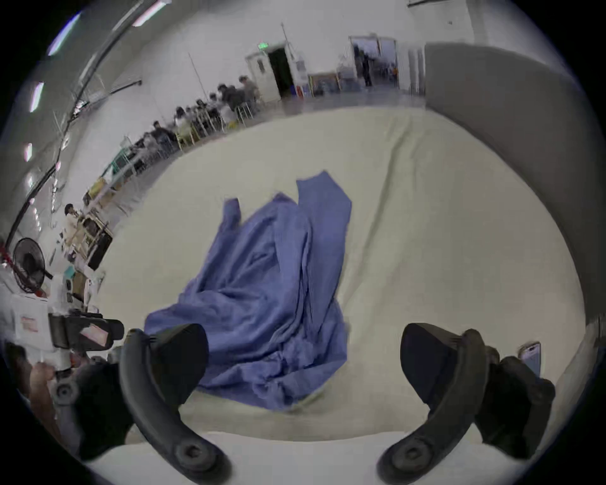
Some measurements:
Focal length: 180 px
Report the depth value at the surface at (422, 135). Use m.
0.507 metres
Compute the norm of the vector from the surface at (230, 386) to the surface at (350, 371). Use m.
0.166 metres
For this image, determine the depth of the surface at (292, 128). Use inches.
29.7 inches
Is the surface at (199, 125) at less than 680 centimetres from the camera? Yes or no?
Yes
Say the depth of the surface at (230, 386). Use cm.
18.6 centimetres
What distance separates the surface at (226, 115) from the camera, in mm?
3464 millimetres
